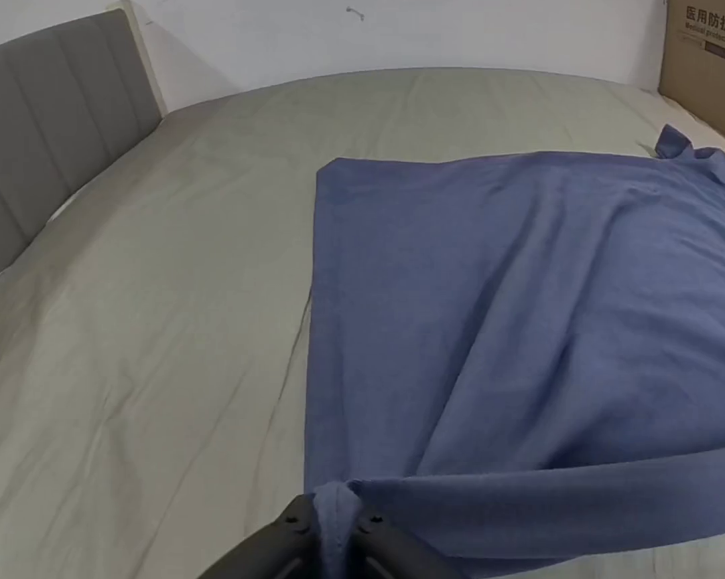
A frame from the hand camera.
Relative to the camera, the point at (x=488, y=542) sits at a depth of 128 mm.
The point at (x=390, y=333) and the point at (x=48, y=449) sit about 258 mm from each other.
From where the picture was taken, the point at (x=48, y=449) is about 190 mm away.
